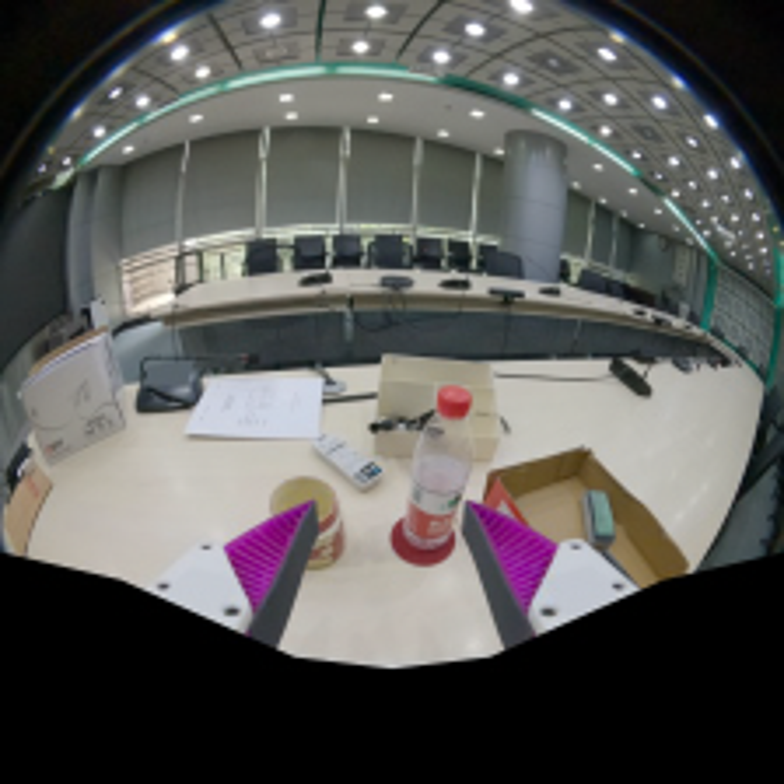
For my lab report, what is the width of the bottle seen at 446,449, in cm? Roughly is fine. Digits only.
5

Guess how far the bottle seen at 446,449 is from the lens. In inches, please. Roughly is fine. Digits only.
11

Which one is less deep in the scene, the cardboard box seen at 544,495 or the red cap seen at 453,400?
red cap

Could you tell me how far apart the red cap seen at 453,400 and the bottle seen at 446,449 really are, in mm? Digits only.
47

